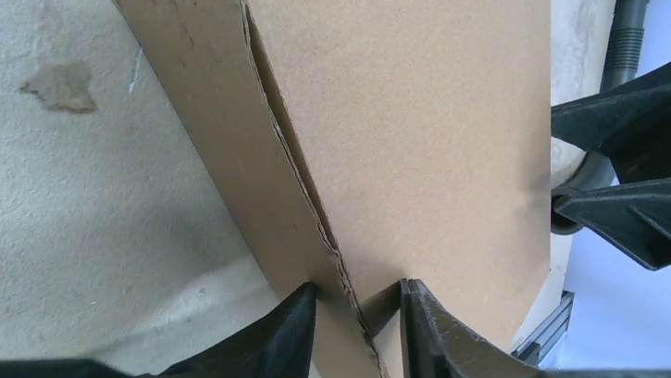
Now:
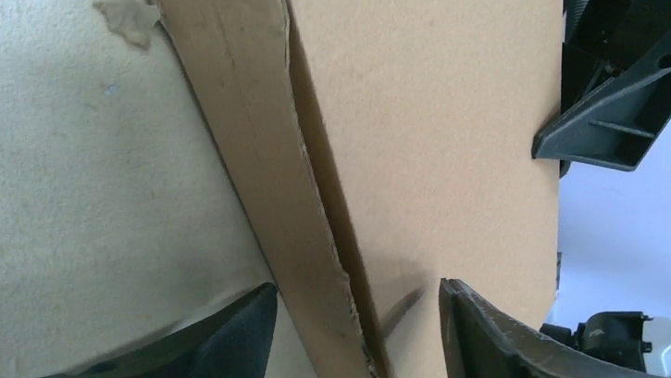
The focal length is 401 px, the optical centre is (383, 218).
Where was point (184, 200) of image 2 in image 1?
[88, 334]
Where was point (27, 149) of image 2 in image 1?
out of view
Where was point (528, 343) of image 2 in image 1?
on the gripper
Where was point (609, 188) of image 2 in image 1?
hidden
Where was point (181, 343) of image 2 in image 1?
on the gripper
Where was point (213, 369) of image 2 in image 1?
on the gripper
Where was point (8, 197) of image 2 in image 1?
out of view
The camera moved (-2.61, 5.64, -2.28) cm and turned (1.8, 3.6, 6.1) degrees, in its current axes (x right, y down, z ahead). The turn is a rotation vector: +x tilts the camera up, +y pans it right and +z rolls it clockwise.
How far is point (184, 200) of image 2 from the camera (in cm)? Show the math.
In image 1: (88, 334)
Lens distortion: small
Without the rotation = (88, 334) rotated by (-1.8, -3.6, -6.1) degrees = (59, 388)
Disparity in y = 388 - 200 = 188 px
Pixels from centre = 388 - 218 = 170 px
Depth = (focal length * move down - pixels from centre * move ahead) / disparity = (401 * 5.64 - 170 * (-2.28)) / 188 = (2261.64 - (-387.6)) / 188 = 2649.24 / 188 = 14.1 cm
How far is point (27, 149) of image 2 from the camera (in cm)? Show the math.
In image 1: out of view, so can't triangulate
Estimated depth: about 10.3 cm
